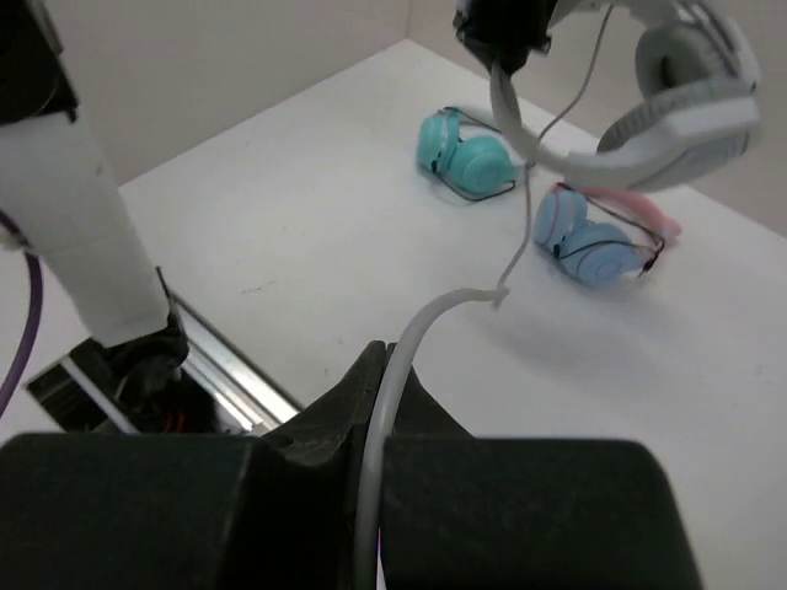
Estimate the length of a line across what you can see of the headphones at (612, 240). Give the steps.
Physical size ≈ 16.8 cm
Edges: (550, 189), (648, 270)
Size in pixels = √((648 − 550)² + (270 − 189)²) = 127 px
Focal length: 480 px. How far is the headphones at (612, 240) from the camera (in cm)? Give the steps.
Distance from the camera = focal length × physical size ÷ size in pixels = 480 × 16.8 ÷ 127 = 63.5 cm
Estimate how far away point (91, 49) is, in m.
0.538
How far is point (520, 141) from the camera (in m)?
0.403
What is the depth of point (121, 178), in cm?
65.7
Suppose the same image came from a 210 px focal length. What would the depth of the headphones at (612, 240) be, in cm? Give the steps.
Distance from the camera = focal length × physical size ÷ size in pixels = 210 × 16.8 ÷ 127 = 27.8 cm
